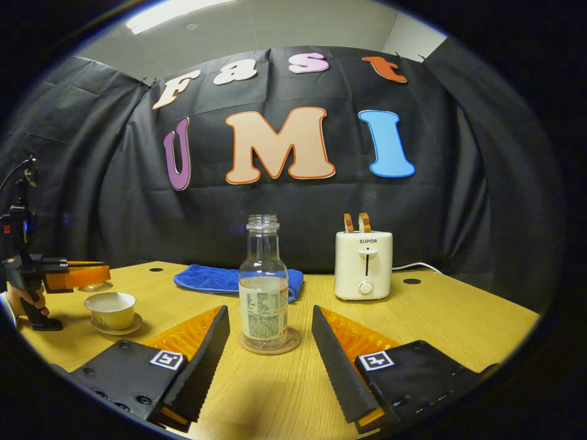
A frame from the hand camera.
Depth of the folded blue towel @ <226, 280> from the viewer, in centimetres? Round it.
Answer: 48 centimetres
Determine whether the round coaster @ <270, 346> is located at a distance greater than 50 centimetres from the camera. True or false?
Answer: false
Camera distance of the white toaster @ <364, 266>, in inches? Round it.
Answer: 15 inches
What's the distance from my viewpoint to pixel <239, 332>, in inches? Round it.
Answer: 10 inches
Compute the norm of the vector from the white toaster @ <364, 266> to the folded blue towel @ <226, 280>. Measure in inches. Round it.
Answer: 14 inches
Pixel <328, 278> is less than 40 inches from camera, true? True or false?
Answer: true
